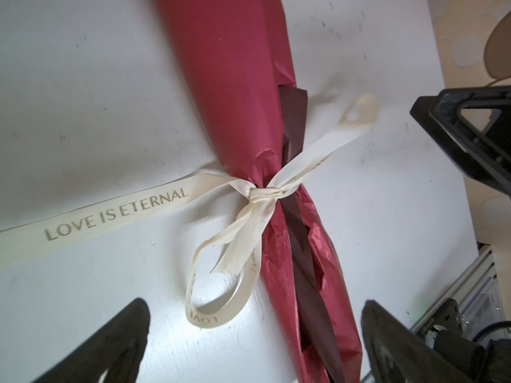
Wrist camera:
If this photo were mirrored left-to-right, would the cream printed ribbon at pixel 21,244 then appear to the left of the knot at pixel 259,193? no
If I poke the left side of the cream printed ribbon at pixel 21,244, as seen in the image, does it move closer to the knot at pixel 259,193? yes
